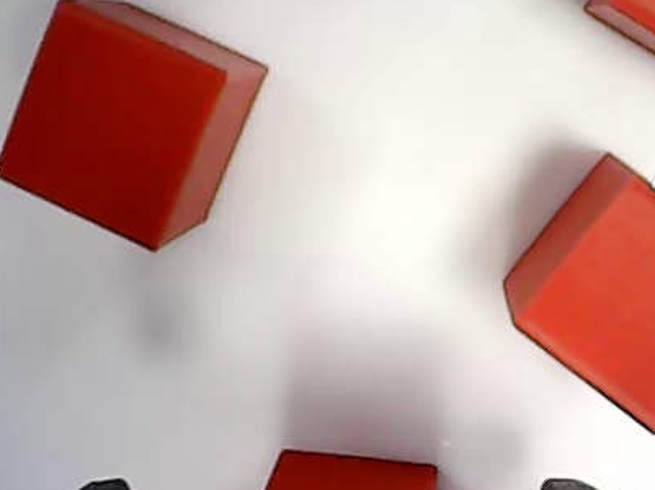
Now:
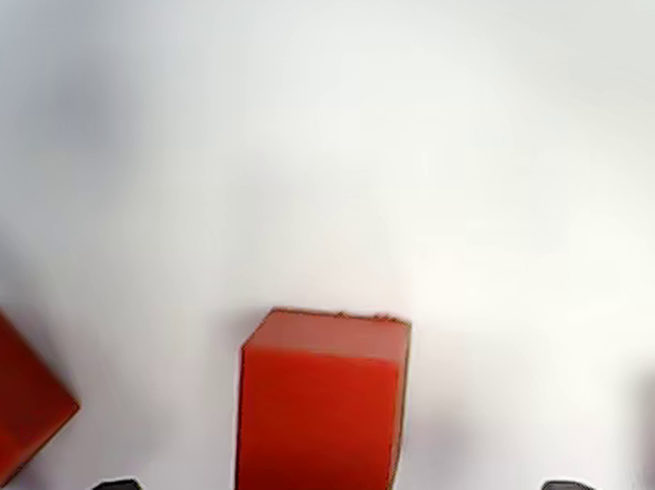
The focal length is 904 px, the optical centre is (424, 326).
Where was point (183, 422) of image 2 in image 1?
out of view
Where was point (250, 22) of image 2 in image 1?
out of view
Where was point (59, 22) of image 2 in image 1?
out of view
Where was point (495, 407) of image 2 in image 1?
out of view
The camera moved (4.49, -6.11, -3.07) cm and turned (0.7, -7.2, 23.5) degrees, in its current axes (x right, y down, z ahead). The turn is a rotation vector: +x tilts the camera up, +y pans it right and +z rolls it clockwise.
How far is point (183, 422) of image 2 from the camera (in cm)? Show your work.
Same point in image 1: out of view, so can't triangulate
Depth ≈ 13.5 cm
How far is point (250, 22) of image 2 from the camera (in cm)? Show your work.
Same point in image 1: out of view, so can't triangulate
Depth ≈ 12.3 cm
